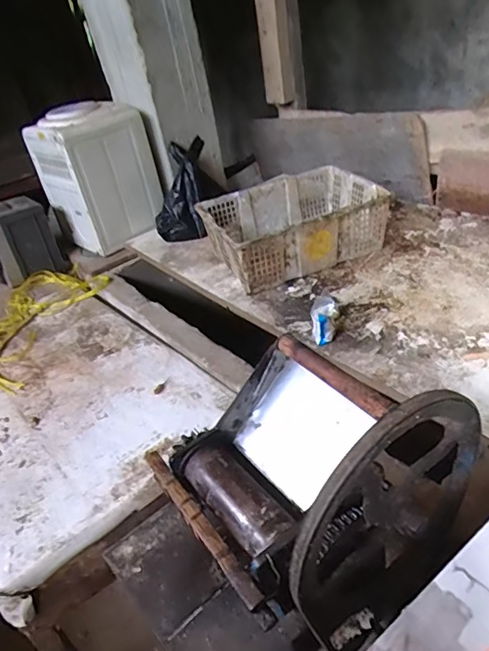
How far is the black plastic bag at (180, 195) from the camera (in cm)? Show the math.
Endpoints: (174, 142), (176, 242)
True size ≈ 33.4 cm
Apparent size = √((176 − 174)² + (242 − 142)²) = 100 px
Focal length ≈ 480 px
Depth = focal length × true size / apparent size = 480 × 33.4 / 100 = 160.3 cm
